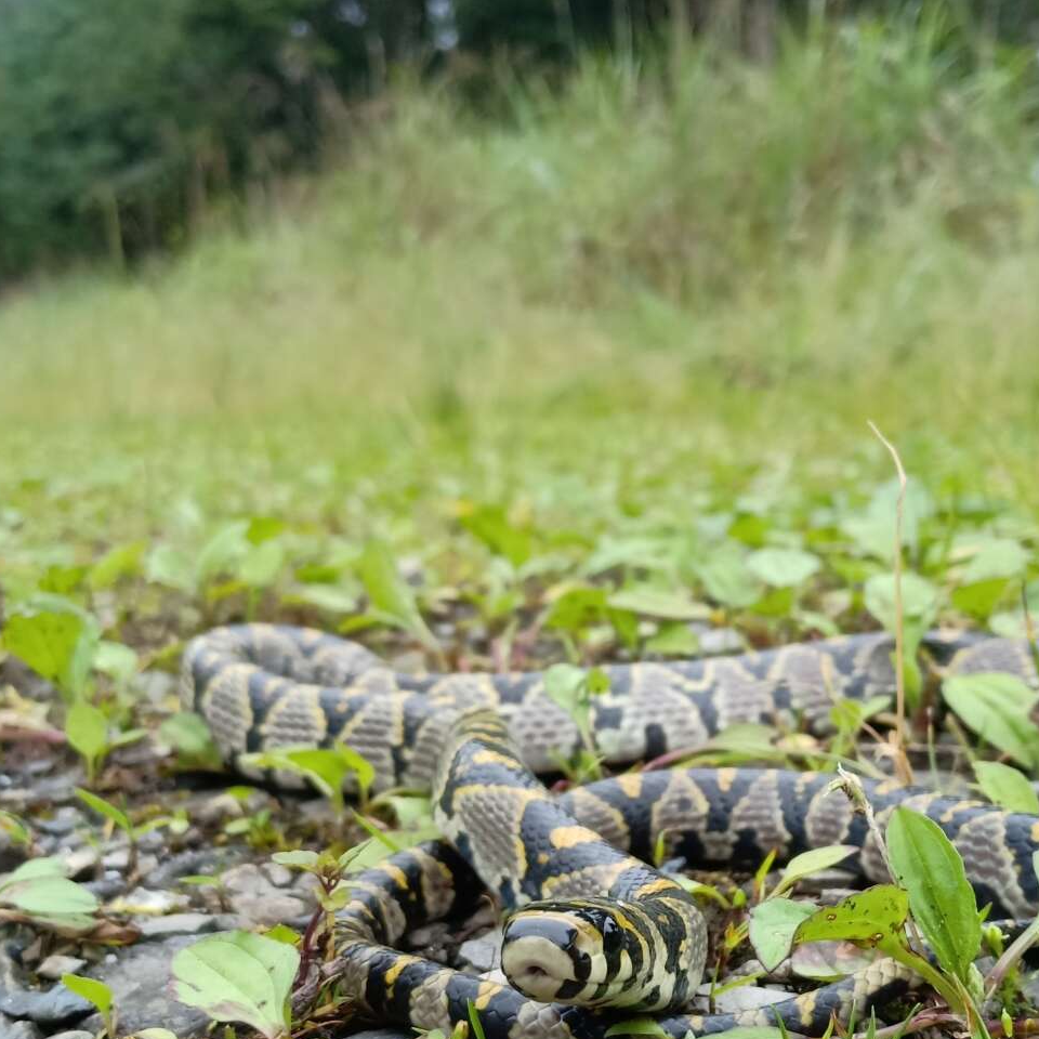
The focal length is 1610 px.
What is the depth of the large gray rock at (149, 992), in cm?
35.4
